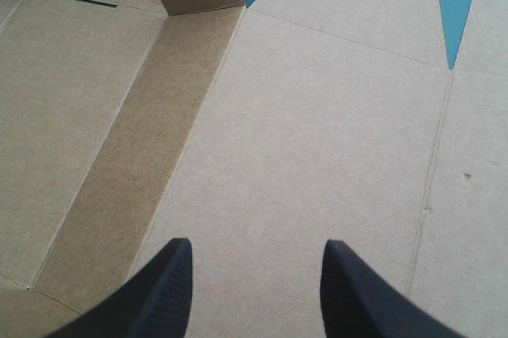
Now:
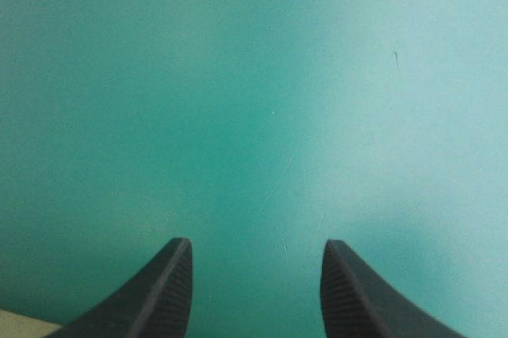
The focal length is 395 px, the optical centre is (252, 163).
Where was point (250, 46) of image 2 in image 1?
out of view
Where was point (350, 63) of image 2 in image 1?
out of view
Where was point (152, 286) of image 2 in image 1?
on the gripper
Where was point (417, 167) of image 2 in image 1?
[342, 16]
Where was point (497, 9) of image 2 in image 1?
out of view
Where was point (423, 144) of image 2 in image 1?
[346, 3]
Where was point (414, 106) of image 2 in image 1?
out of view
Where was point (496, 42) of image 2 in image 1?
out of view
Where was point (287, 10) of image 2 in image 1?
out of view
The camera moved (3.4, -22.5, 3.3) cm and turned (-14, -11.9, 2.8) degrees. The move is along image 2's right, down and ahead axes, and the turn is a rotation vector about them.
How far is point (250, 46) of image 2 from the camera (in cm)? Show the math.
In image 1: out of view, so can't triangulate
Depth by eye ≈ 32.0 cm
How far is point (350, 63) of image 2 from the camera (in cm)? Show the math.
In image 1: out of view, so can't triangulate
Depth by eye ≈ 29.0 cm
